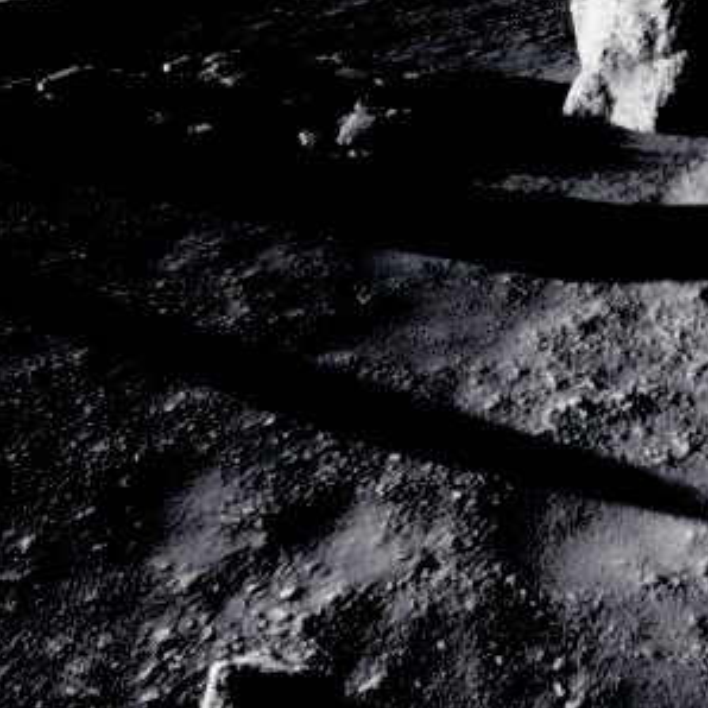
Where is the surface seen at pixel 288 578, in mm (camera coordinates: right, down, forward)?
(-362, 1198, 3920)

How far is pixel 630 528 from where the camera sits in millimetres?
4272

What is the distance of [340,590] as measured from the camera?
3.85m

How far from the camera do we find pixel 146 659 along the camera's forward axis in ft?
11.2

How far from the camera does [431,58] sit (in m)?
15.3

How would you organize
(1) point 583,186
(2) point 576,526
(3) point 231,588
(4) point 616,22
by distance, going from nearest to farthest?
(3) point 231,588 < (2) point 576,526 < (1) point 583,186 < (4) point 616,22

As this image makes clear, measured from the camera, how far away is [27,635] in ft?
11.3

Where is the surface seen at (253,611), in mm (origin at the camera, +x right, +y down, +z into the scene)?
(-523, 1314, 3707)

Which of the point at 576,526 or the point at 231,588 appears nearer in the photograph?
the point at 231,588

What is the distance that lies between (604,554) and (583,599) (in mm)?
365

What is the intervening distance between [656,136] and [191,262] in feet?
21.1

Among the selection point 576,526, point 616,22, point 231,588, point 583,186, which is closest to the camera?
point 231,588

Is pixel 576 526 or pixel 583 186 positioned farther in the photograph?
pixel 583 186

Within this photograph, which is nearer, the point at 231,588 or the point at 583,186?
the point at 231,588

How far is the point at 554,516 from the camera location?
4.36 meters

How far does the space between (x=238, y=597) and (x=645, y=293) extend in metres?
4.56

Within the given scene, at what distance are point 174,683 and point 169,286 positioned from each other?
14.4 ft

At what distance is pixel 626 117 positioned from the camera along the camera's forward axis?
11075 millimetres

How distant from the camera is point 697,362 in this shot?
5.85 metres

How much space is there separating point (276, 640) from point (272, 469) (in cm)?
137

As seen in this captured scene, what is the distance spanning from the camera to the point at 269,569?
3983 mm

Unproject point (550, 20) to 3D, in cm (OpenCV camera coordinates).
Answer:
(383, -681, 1763)

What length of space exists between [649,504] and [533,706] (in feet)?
5.18
